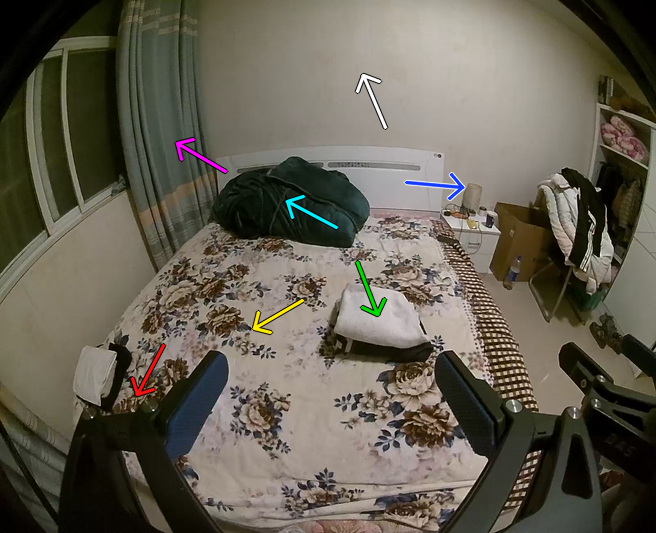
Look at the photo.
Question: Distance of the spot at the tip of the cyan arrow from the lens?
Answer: Somewhere near 1.38m.

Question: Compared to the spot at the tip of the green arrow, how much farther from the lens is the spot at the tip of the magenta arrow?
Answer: Roughly 0.53m farther from the camera.

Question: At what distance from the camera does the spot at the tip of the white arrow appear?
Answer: About 1.32m.

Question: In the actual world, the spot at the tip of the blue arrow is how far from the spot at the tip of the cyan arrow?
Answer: Looks like 1.38m.

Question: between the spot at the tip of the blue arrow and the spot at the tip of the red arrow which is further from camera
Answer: The spot at the tip of the blue arrow is further away.

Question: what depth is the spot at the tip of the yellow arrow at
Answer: Depth: 0.90m.

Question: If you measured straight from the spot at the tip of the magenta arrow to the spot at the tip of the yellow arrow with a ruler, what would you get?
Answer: Just about 1.43m.

